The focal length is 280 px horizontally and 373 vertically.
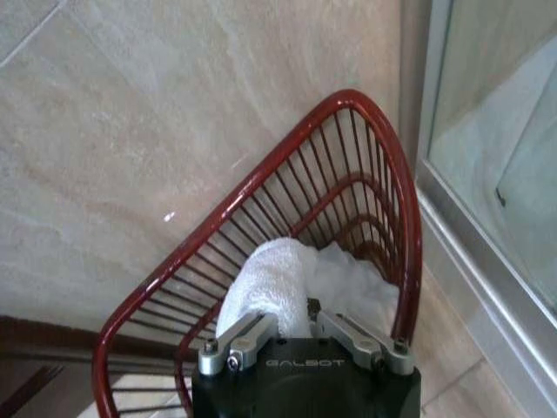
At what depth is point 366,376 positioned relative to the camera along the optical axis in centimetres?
12.4

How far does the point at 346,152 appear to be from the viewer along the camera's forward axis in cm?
38.8

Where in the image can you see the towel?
[265, 276]

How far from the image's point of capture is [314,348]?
0.462 feet

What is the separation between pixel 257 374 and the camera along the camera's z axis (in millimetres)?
122

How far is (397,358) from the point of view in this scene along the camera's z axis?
12.8 cm

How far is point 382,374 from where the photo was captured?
0.414ft
